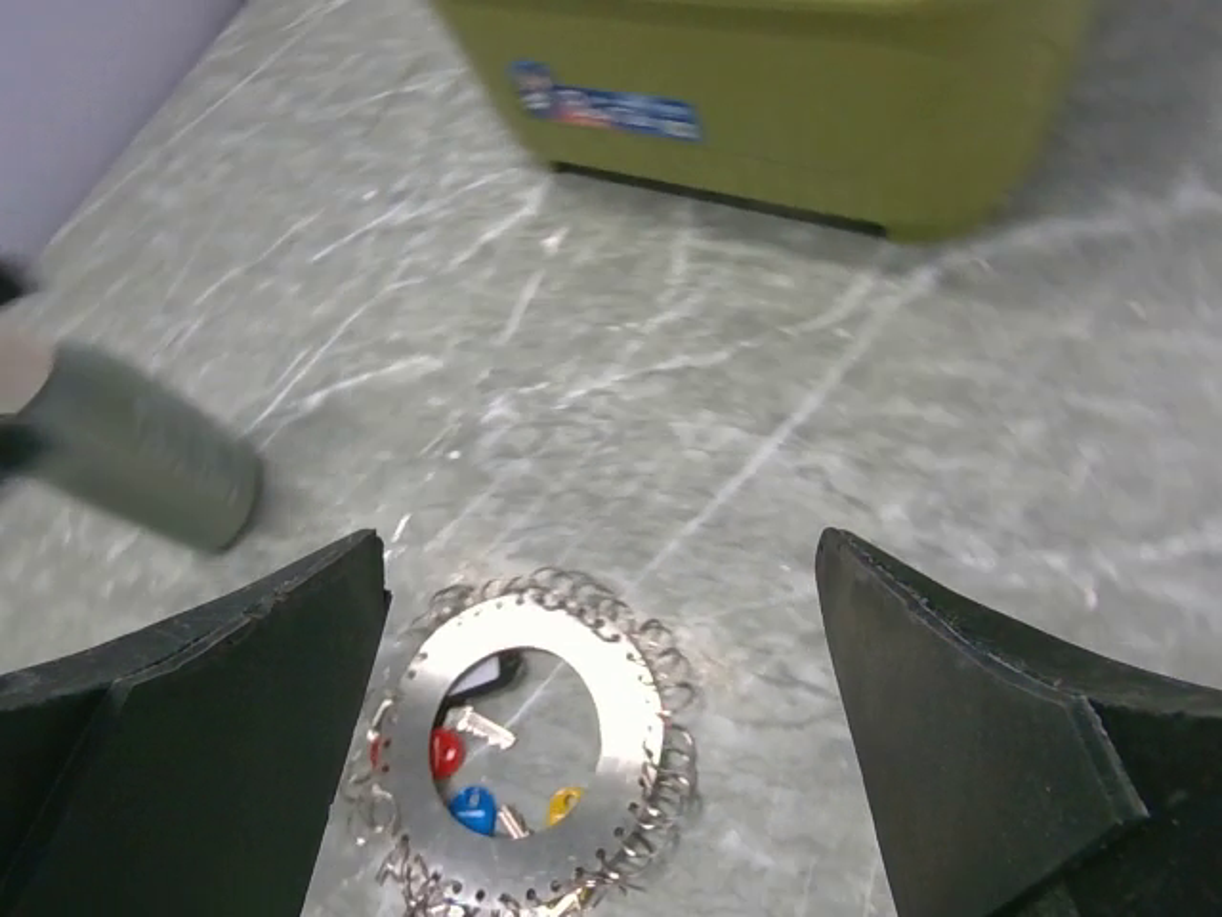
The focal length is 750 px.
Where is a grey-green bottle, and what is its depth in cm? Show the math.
Position in the image: (90, 428)
Endpoints: (96, 504), (144, 375)
Span in pixels = √((144 - 96)² + (504 - 375)²) = 138 px
Real span ≈ 7.3 cm
Depth = focal length · real span / span in pixels = 750 · 7.3 / 138 = 39.7 cm
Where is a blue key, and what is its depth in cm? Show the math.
Position in the image: (472, 803)
Endpoints: (459, 791), (494, 826)
Span in pixels = √((494 - 459)² + (826 - 791)²) = 49 px
Real span ≈ 2.3 cm
Depth = focal length · real span / span in pixels = 750 · 2.3 / 49 = 35.2 cm
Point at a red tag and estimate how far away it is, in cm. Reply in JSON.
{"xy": [447, 753], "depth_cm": 36.2}
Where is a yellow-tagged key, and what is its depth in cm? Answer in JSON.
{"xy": [562, 803], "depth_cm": 34.0}
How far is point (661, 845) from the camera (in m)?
0.319
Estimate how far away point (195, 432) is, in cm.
42.4
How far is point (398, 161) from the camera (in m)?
0.584
